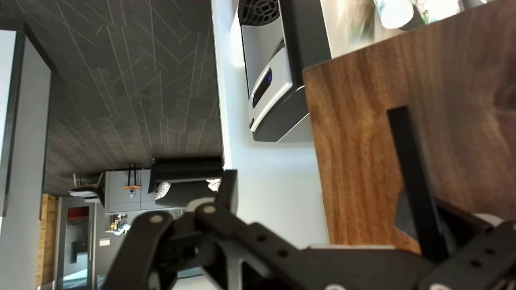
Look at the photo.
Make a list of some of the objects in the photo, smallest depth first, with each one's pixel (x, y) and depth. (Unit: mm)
black and white appliance: [309, 31]; 611 mm
black sofa: [187, 177]; 5290 mm
patterned cushion: [162, 189]; 5381 mm
gray cabinet: [118, 199]; 5605 mm
black chair: [90, 193]; 5684 mm
brown wooden board: [46, 249]; 6677 mm

